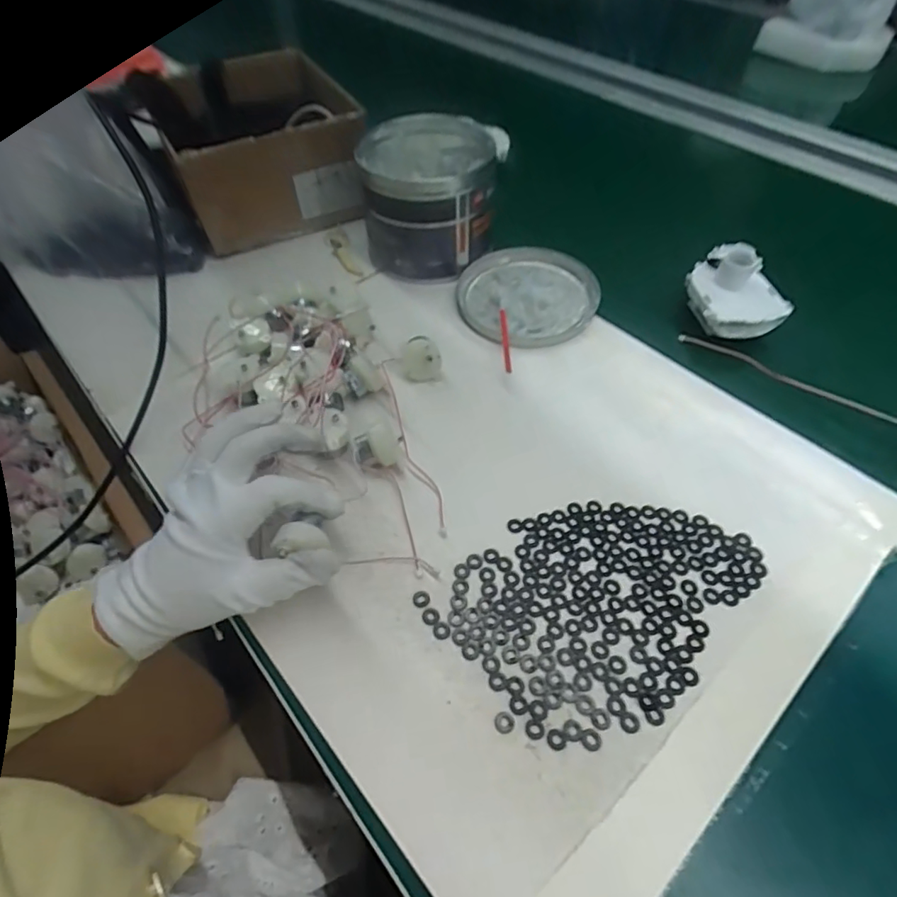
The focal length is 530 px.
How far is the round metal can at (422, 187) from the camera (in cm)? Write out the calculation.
Edges: (432, 113), (432, 280)
Physical size ≈ 16.7 cm
Size in the image = 280 − 113 = 167 px
Distance = focal length × physical size ÷ size in the image = 530 × 16.7 ÷ 167 = 53.0 cm
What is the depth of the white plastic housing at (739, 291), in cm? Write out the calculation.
Edges: (707, 253), (760, 337)
Physical size ≈ 8.9 cm
Size in the image = √((760 − 707)² + (337 − 253)²) = 99 px
Distance = focal length × physical size ÷ size in the image = 530 × 8.9 ÷ 99 = 47.6 cm
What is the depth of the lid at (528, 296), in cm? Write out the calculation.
Edges: (455, 297), (600, 297)
Physical size ≈ 13.9 cm
Size in the image = 600 − 455 = 145 px
Distance = focal length × physical size ÷ size in the image = 530 × 13.9 ÷ 145 = 50.8 cm
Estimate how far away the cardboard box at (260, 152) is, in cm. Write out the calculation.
Edges: (170, 166), (364, 109)
Physical size ≈ 21.9 cm
Size in the image = √((364 − 170)² + (166 − 109)²) = 202 px
Distance = focal length × physical size ÷ size in the image = 530 × 21.9 ÷ 202 = 57.5 cm
